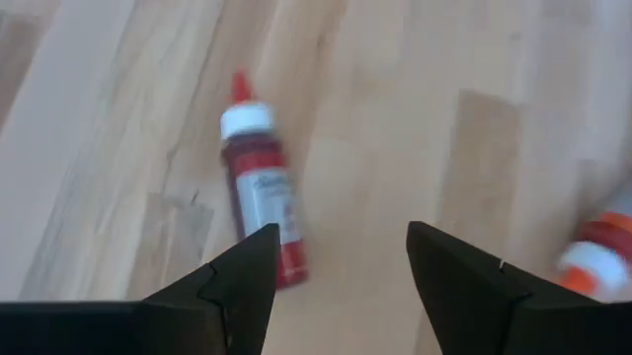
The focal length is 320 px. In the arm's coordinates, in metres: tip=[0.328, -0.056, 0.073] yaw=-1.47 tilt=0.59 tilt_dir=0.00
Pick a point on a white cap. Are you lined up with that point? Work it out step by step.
White cap: pixel (247, 118)
Where the gripper would land: (326, 245)
Error right in the picture: about -0.045 m
Error up in the picture: about 0.065 m
Picture right, in the arm's axes = (cos(yaw), sin(yaw)) = (cos(-1.47), sin(-1.47)) = (0.101, -0.995)
Picture up, in the arm's axes = (-sin(yaw), cos(yaw)) = (0.995, 0.101)
Move = error right * picture right + error up * picture up = -0.045 * (0.101, -0.995) + 0.065 * (0.995, 0.101) = (0.060, 0.051) m
Target = tip + move = (0.328, -0.056) + (0.060, 0.051) = (0.388, -0.005) m
Distance to move = sqrt(0.060^2 + 0.051^2) = 0.079 m
Lined up (within 0.02 m)? 0.079 >= 0.02, so no
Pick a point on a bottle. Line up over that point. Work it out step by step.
Bottle: pixel (262, 198)
Where the gripper would land: (326, 245)
Error right in the picture: about -0.035 m
Error up in the picture: about 0.022 m
Picture right, in the arm's axes = (cos(yaw), sin(yaw)) = (cos(-1.47), sin(-1.47)) = (0.101, -0.995)
Picture up, in the arm's axes = (-sin(yaw), cos(yaw)) = (0.995, 0.101)
Move = error right * picture right + error up * picture up = -0.035 * (0.101, -0.995) + 0.022 * (0.995, 0.101) = (0.018, 0.037) m
Target = tip + move = (0.328, -0.056) + (0.018, 0.037) = (0.346, -0.019) m
Distance to move = sqrt(0.018^2 + 0.037^2) = 0.041 m
Lined up to begin with (within 0.02 m)? 0.041 >= 0.02, so no
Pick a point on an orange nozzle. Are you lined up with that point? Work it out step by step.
Orange nozzle: pixel (578, 281)
Where the gripper would land: (326, 245)
Error right in the picture: about 0.139 m
Error up in the picture: about -0.021 m
Picture right, in the arm's axes = (cos(yaw), sin(yaw)) = (cos(-1.47), sin(-1.47)) = (0.101, -0.995)
Picture up, in the arm's axes = (-sin(yaw), cos(yaw)) = (0.995, 0.101)
Move = error right * picture right + error up * picture up = 0.139 * (0.101, -0.995) + (-0.021) * (0.995, 0.101) = (-0.007, -0.140) m
Target = tip + move = (0.328, -0.056) + (-0.007, -0.140) = (0.321, -0.196) m
Distance to move = sqrt((-0.007)^2 + (-0.140)^2) = 0.140 m
Lined up (within 0.02 m)? 0.140 >= 0.02, so no
